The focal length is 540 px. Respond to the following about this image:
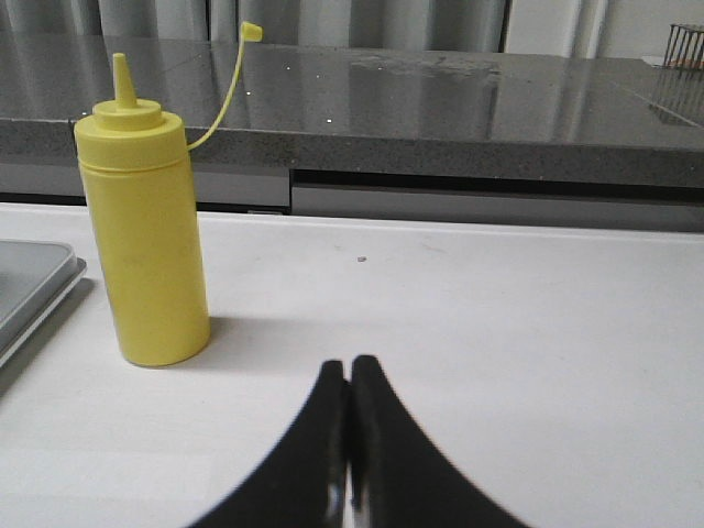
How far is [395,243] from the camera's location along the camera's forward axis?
55.4 cm

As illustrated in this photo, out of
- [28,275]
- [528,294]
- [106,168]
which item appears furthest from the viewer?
[528,294]

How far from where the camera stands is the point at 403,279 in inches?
19.38

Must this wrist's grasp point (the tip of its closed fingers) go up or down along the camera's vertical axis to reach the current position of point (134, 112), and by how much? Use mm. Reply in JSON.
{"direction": "up", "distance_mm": 106}

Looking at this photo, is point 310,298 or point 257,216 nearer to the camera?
point 310,298

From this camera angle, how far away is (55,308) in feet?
1.407

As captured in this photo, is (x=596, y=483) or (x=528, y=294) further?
(x=528, y=294)

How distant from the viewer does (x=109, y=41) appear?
3.420ft

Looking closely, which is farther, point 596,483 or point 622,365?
point 622,365

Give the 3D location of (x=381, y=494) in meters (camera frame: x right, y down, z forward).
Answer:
(0.004, 0.030, 0.068)

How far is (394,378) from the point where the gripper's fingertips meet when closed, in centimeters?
26.7

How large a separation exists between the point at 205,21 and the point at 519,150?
31.76 inches

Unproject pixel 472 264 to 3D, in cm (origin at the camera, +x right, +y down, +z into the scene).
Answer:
(11.9, 1.3, 52.0)

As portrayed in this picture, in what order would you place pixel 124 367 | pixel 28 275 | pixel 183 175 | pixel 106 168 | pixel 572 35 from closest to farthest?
pixel 106 168 → pixel 183 175 → pixel 124 367 → pixel 28 275 → pixel 572 35

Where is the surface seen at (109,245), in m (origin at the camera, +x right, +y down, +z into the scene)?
(-0.134, -0.003, 0.305)

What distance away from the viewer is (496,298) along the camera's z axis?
46.9 cm

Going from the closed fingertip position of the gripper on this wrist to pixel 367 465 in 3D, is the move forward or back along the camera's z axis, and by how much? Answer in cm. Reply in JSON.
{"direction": "back", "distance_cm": 3.9}

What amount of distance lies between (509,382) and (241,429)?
18.3cm

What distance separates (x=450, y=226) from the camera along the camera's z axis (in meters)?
0.593

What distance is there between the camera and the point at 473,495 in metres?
0.067

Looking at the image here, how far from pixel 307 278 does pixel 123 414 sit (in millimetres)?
198

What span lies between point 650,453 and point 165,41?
1.058 m

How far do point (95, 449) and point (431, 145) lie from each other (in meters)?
0.397

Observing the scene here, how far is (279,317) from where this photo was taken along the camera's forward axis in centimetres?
43.5

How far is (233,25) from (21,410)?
93.6 centimetres

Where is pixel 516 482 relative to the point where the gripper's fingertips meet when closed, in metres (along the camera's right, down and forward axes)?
(0.090, 0.096, 0.187)

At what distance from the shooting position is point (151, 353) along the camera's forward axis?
0.346 metres
